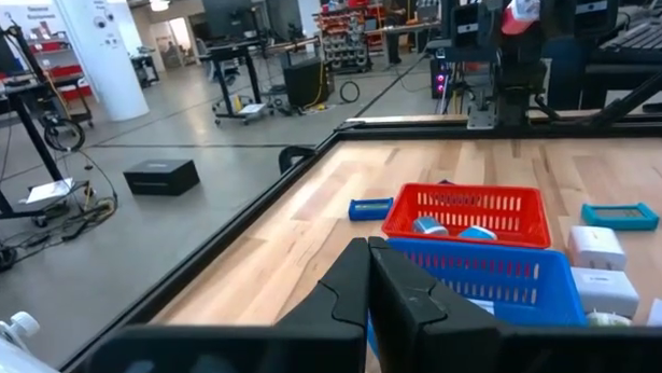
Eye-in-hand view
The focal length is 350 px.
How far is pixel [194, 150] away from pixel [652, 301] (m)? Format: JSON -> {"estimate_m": 4.07}
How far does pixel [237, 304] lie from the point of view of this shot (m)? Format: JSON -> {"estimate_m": 0.37}
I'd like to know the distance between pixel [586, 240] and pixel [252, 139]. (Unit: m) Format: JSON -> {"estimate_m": 3.81}
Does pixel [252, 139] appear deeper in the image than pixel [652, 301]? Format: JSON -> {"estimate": true}
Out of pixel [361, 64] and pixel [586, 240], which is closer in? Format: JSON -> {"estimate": "pixel [586, 240]"}
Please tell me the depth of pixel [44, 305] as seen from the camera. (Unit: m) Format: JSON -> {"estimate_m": 1.85}
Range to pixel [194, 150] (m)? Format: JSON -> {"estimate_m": 3.90}
